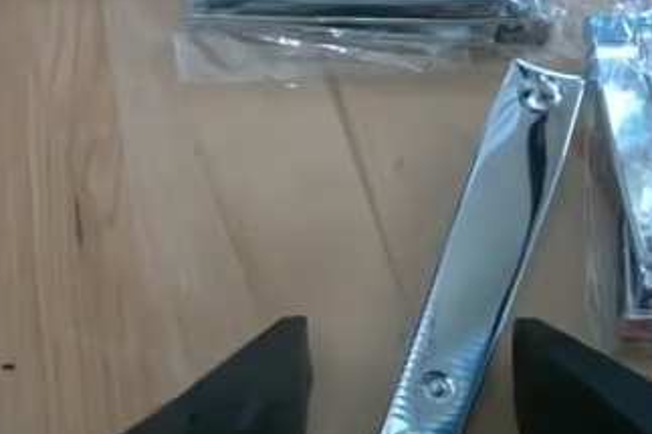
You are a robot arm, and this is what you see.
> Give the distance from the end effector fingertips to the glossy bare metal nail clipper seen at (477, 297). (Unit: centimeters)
1.3
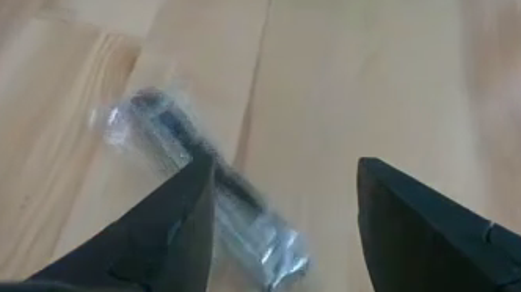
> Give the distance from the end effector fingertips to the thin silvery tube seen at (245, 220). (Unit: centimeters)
5.3
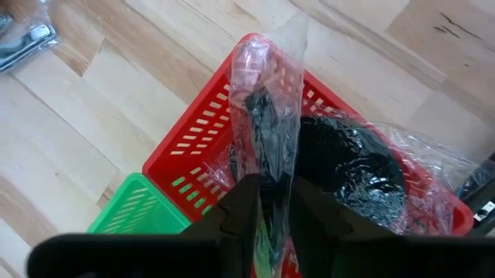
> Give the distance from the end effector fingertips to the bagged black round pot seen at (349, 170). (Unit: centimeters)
5.4
